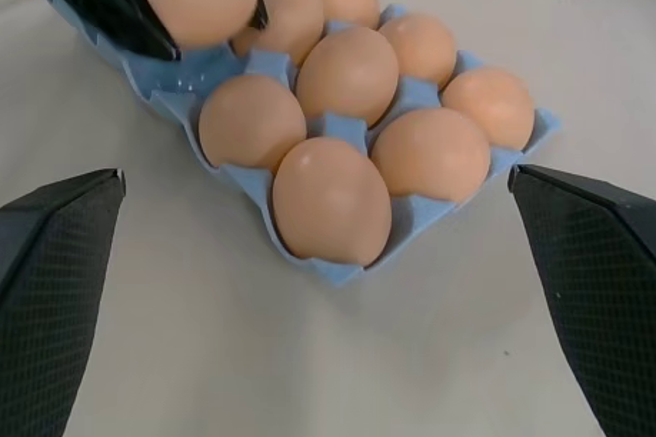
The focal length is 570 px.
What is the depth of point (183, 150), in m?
0.248
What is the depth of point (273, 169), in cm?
20.7
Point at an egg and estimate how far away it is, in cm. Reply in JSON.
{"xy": [330, 197], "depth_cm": 18.9}
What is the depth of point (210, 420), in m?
0.167
